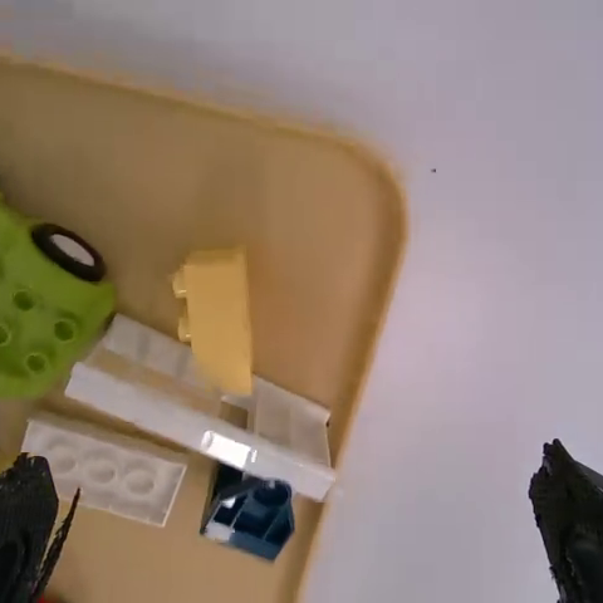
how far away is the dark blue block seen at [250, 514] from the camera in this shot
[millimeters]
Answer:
188 mm
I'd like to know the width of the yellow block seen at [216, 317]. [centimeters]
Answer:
2.6 cm
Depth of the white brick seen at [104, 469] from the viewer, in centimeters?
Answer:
20.5 cm
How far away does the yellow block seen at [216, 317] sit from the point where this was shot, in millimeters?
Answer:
172 mm
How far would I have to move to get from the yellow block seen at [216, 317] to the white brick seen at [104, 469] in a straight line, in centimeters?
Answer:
8.9 cm
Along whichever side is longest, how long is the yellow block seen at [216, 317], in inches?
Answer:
2.0 in
